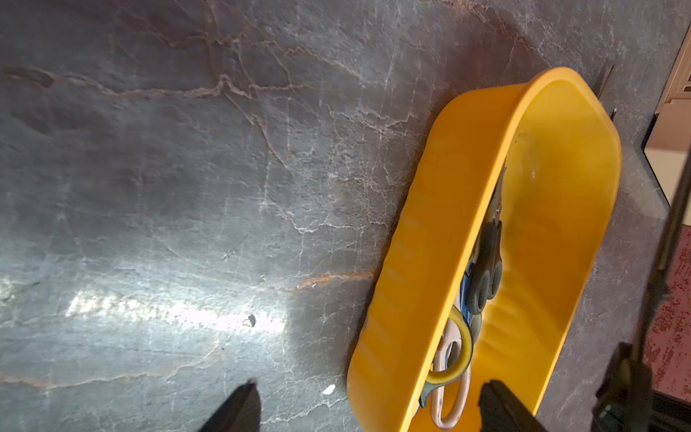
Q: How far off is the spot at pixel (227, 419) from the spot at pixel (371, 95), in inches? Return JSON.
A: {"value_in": 6}
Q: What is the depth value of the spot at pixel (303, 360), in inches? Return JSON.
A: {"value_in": 8}
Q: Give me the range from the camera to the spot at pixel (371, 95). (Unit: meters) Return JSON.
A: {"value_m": 0.18}
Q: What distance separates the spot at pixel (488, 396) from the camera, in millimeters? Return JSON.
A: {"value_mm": 88}
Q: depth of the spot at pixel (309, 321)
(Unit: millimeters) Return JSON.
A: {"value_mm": 196}
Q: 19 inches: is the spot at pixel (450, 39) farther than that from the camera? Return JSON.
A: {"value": false}
